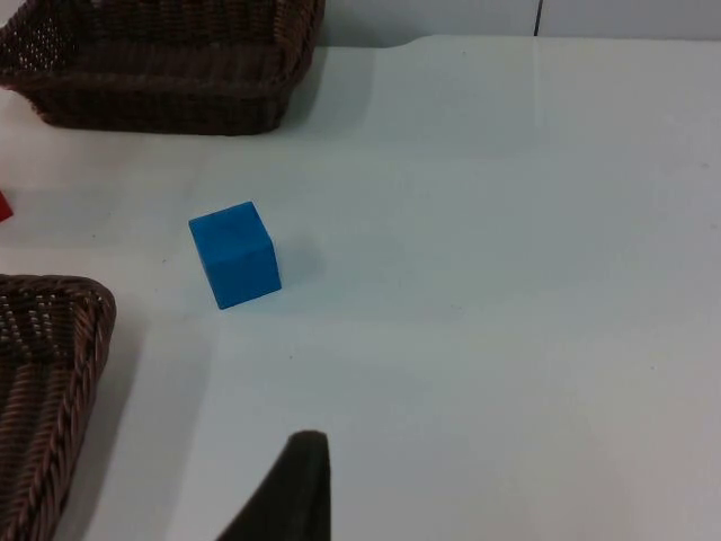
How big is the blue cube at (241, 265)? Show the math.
Actual size ≈ 6.6 cm
Opposite edges: (222, 211), (252, 297)
Size in pixels = sqrt((252 - 222)^2 + (297 - 211)^2) = 91 px
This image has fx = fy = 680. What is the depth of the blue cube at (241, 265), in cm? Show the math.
Depth = focal length * actual size / size in pixels = 680 * 6.6 / 91 = 49.3 cm
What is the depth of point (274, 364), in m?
0.470
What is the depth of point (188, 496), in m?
0.412
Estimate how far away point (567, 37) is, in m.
0.722
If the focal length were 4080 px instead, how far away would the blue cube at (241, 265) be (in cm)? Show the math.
Depth = focal length * actual size / size in pixels = 4080 * 6.6 / 91 = 295.9 cm
